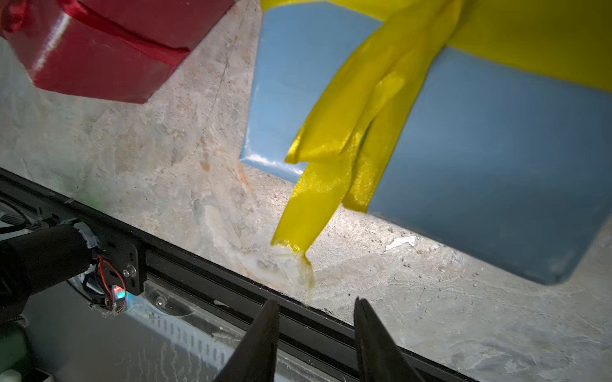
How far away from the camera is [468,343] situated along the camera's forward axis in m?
0.160

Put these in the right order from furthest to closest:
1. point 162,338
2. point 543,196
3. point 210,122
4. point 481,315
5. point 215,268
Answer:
point 162,338 > point 215,268 > point 210,122 > point 481,315 > point 543,196

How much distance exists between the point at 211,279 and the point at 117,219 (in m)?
0.148

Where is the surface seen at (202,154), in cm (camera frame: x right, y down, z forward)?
(-10.5, -3.1, 20.6)

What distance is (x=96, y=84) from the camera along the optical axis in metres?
0.163

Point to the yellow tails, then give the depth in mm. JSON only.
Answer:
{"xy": [330, 148], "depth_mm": 82}

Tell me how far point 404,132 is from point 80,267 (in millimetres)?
374

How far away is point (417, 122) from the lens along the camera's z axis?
0.249 ft

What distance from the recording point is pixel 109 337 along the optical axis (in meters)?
0.321

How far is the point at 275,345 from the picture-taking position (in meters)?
0.090

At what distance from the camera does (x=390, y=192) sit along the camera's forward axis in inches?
3.25

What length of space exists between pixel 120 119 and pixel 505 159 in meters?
0.321

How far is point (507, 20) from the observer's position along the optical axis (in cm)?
6.3

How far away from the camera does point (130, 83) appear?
17.7 centimetres

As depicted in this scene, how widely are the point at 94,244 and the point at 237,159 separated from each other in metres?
0.231

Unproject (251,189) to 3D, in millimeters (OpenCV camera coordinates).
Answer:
(-55, 1, 196)

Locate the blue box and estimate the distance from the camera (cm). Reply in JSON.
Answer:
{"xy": [496, 166], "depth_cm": 7.1}

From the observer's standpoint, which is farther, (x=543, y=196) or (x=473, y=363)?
(x=473, y=363)

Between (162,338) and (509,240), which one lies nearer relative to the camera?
(509,240)
